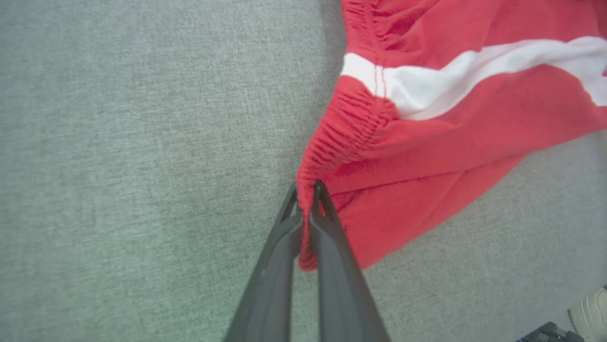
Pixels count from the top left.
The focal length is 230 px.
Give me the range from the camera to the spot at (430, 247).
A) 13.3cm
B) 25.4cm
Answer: A
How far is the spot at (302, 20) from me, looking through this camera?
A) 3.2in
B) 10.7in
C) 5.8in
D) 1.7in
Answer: C
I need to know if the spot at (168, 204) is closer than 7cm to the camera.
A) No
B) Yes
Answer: A
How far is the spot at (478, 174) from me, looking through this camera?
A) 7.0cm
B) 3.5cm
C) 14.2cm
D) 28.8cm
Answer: C
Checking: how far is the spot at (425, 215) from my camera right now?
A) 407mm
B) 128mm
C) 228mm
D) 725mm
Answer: B
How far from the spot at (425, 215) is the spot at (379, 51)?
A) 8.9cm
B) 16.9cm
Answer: A
